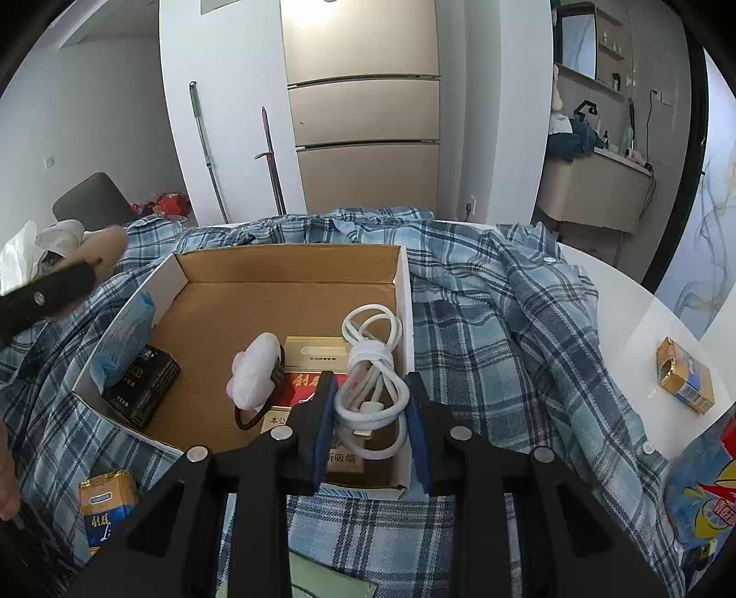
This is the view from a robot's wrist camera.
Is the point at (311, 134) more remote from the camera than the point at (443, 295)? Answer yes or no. Yes
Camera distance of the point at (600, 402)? 11 cm
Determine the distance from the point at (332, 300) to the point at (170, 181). 346 cm
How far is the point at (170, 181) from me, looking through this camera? 244 cm
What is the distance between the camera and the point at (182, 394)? 17 cm
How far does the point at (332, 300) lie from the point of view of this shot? 24 cm
